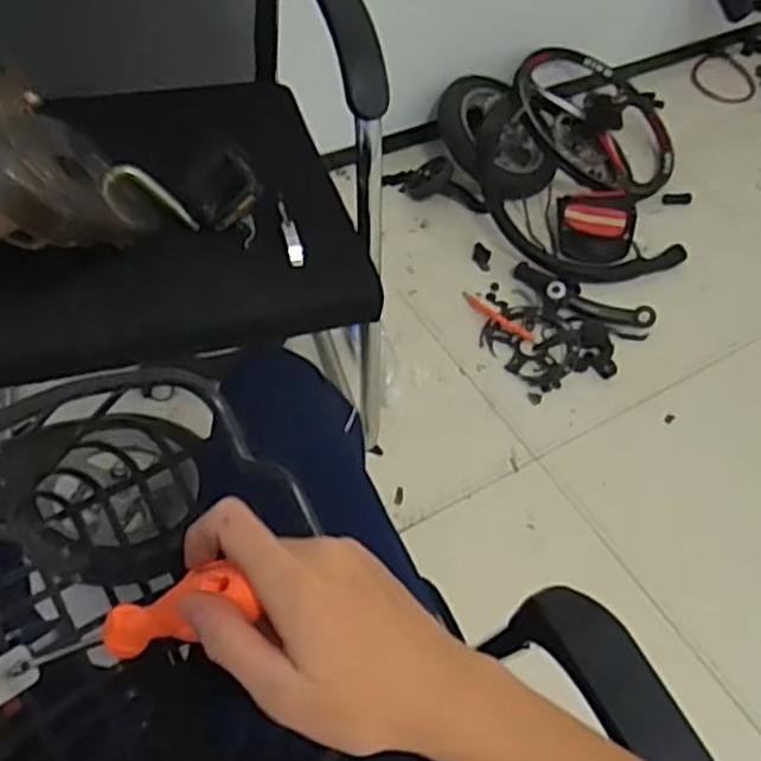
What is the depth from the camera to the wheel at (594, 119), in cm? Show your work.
Edge pixels: (517, 70), (670, 178)
True span across the line of sight ≈ 42.2 cm
Span in pixels = √((670 − 517)² + (178 − 70)²) = 187 px
Focal length ≈ 760 px
Depth = focal length × true span ÷ span in pixels = 760 × 42.2 ÷ 187 = 171.5 cm
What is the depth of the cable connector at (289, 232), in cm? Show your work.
Edge pixels: (280, 196), (298, 268)
True span across the line of sight ≈ 8.2 cm
Span in pixels = √((298 − 280)² + (268 − 196)²) = 74 px
Depth = focal length × true span ÷ span in pixels = 760 × 8.2 ÷ 74 = 84.2 cm
